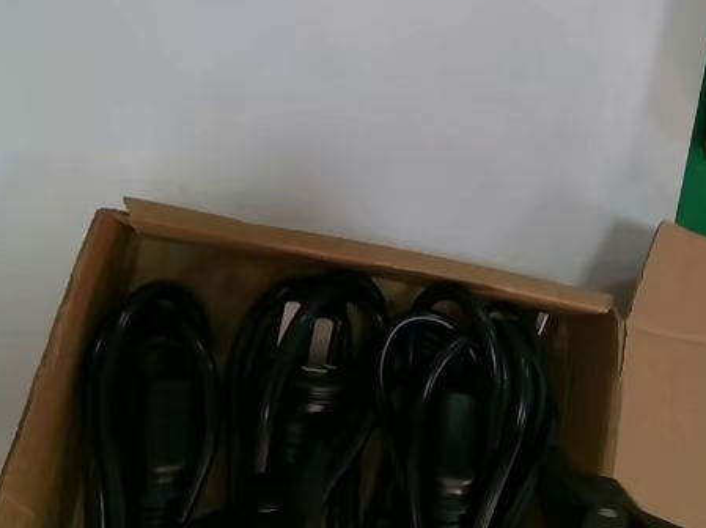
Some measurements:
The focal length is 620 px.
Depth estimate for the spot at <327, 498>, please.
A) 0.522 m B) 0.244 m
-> B)
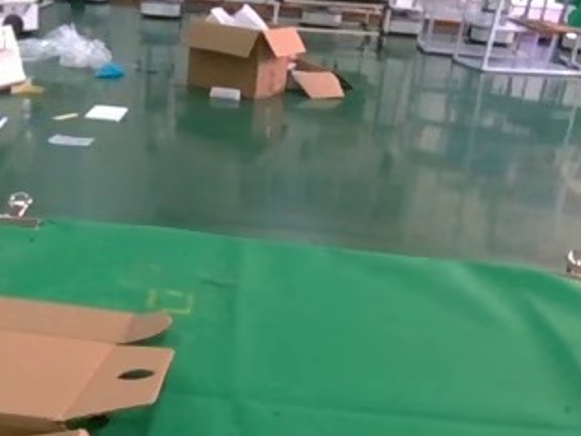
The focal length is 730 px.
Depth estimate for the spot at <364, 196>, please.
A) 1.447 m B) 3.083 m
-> B)
